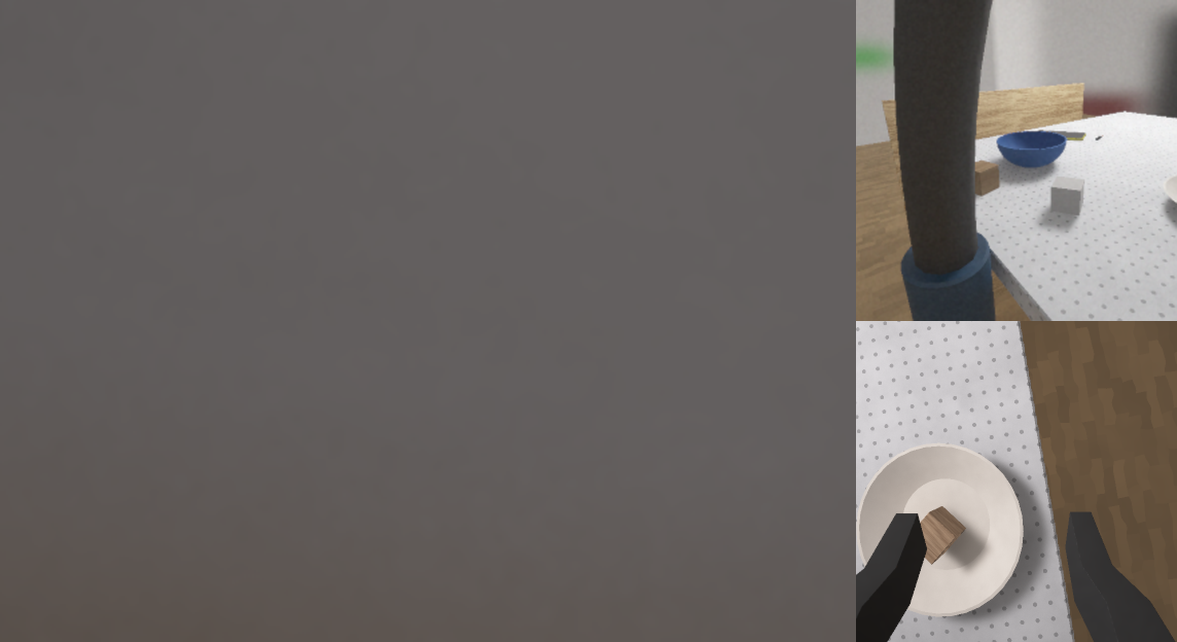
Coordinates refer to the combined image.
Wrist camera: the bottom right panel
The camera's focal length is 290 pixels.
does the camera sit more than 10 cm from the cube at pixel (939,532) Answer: Yes
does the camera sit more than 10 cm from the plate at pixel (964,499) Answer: Yes
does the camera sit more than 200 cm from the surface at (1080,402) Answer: No
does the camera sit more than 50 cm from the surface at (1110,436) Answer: Yes
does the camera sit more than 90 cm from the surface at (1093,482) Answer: Yes
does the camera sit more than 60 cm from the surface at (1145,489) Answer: Yes
